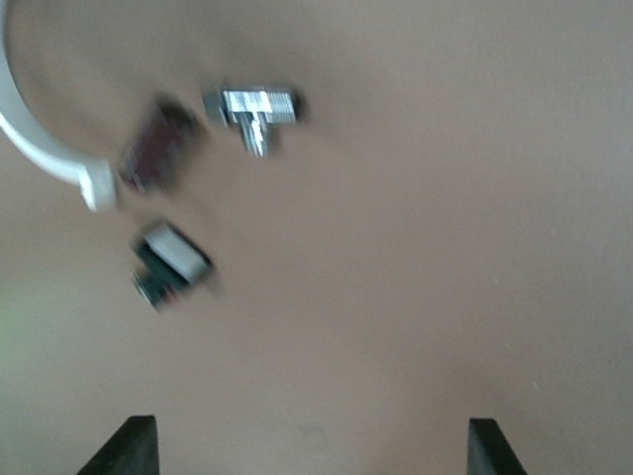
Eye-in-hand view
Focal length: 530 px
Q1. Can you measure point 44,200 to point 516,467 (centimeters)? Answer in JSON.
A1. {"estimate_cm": 41.2}

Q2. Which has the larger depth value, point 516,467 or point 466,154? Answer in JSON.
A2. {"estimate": "point 466,154"}

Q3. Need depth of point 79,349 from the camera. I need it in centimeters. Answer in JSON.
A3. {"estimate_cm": 47.9}

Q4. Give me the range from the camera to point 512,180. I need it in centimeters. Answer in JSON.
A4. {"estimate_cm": 31.6}

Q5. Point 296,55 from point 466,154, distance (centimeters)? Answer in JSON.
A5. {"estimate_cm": 12.1}

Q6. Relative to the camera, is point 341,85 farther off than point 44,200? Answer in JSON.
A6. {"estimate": false}

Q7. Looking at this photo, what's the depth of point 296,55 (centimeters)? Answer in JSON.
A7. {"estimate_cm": 32.7}

